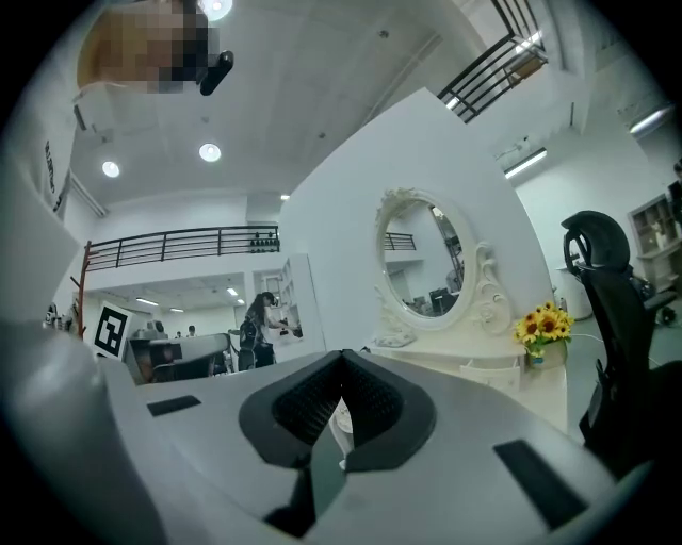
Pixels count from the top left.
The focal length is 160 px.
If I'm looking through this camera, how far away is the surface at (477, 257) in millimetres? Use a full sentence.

Looking through the camera, the surface at (477, 257) is about 461mm away.

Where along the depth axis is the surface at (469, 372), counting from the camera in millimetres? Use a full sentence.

The surface at (469, 372) is at a depth of 338mm.

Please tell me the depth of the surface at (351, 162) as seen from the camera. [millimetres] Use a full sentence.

The surface at (351, 162) has a depth from the camera of 1110mm.

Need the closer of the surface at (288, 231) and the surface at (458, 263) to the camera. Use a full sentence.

Of the surface at (288, 231) and the surface at (458, 263), the lower depth value goes to the surface at (458, 263).

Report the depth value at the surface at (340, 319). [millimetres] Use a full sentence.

Measured from the camera, the surface at (340, 319) is 1483mm away.

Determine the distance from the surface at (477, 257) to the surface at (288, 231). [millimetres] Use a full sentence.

From the surface at (477, 257) to the surface at (288, 231) it is 3188mm.

